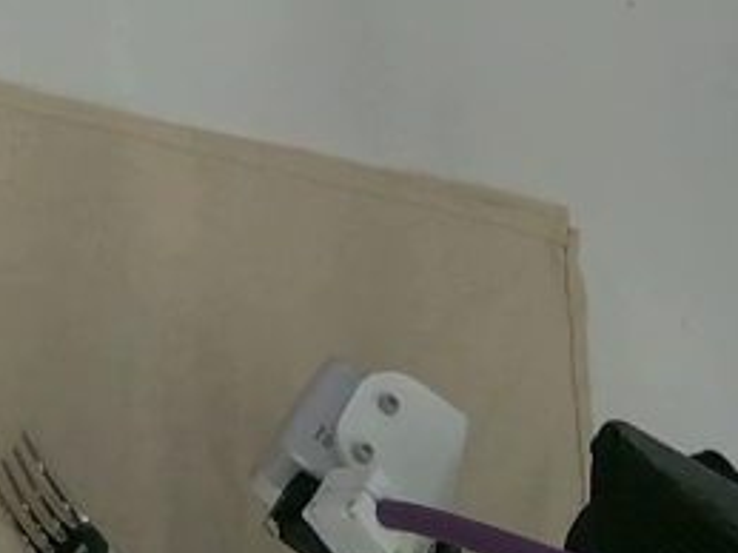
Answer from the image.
Between the point at (685, 155) and the point at (380, 343), the one that comes first in depth is the point at (380, 343).
Along the camera's viewing axis, the point at (514, 84) is 61.5 cm out.
From the camera's viewpoint, the closer of the point at (471, 58) and the point at (249, 255) is the point at (249, 255).
